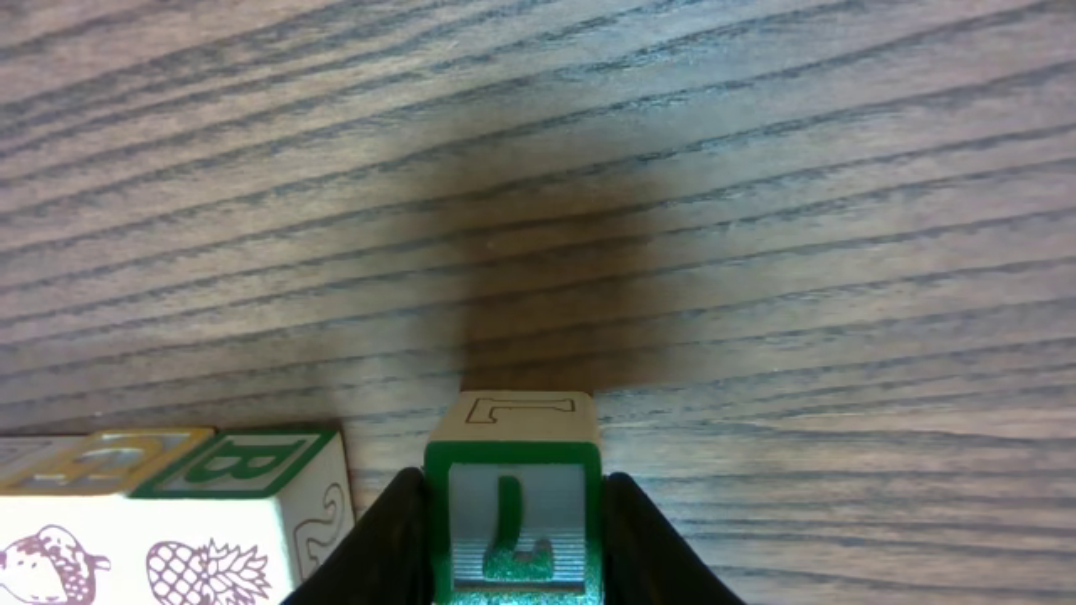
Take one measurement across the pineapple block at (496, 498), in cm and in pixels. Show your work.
Actual size ≈ 2.6 cm
Endpoints: (431, 498), (599, 498)
Size in the image = 599 - 431 = 168 px
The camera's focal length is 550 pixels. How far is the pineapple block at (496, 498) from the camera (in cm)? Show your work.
Distance = focal length × actual size / size in the image = 550 × 2.6 / 168 = 8.5 cm
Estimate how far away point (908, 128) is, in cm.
10.3
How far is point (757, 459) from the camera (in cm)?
11.9
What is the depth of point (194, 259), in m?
0.120
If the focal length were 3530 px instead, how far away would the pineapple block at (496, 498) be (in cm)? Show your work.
Distance = focal length × actual size / size in the image = 3530 × 2.6 / 168 = 54.6 cm
